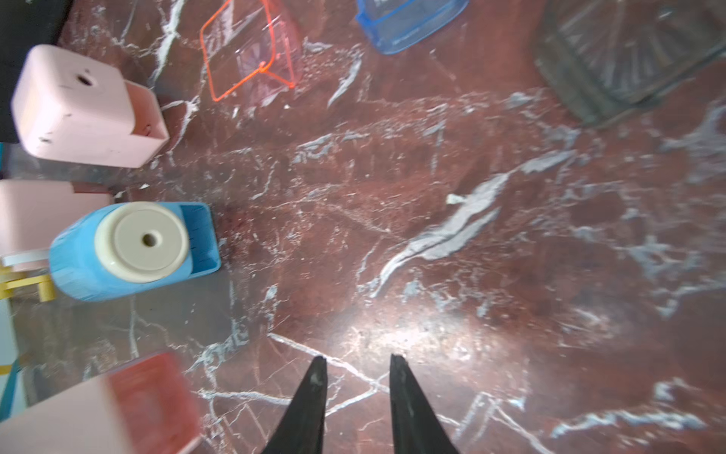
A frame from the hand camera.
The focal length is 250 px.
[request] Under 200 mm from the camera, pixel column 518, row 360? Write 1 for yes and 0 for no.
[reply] 1
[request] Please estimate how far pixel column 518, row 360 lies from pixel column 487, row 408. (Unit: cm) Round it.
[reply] approximately 3 cm
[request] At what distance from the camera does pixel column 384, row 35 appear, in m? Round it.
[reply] approximately 0.15 m
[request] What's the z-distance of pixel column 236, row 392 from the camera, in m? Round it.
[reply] approximately 0.23 m
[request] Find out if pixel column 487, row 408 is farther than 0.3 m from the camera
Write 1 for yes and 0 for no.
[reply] 0
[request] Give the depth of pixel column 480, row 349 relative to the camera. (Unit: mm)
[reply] approximately 143 mm
